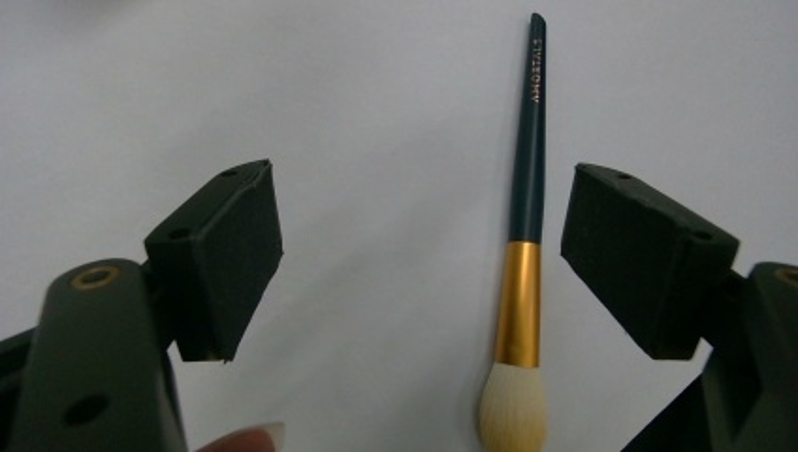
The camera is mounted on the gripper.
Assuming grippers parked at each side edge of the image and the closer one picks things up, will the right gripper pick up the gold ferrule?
Yes

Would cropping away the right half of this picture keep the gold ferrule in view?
No

